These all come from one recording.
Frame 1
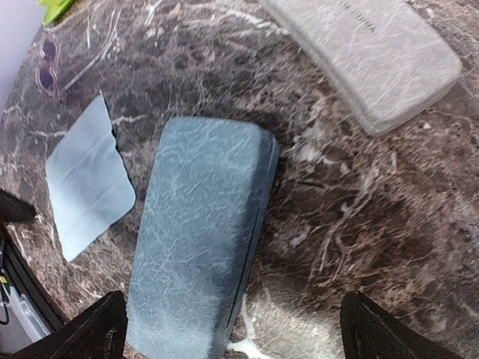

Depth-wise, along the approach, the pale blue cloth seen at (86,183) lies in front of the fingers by 14 cm.
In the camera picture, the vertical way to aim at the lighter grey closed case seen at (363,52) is up.
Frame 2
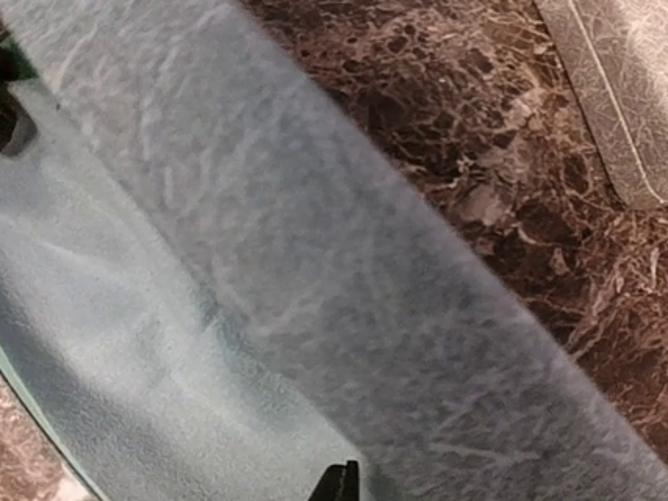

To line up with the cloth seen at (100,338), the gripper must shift left.
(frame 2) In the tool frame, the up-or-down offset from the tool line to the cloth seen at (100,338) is 2 cm up.
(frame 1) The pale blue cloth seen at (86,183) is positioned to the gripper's left.
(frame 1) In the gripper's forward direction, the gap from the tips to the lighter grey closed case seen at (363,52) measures 6 cm.
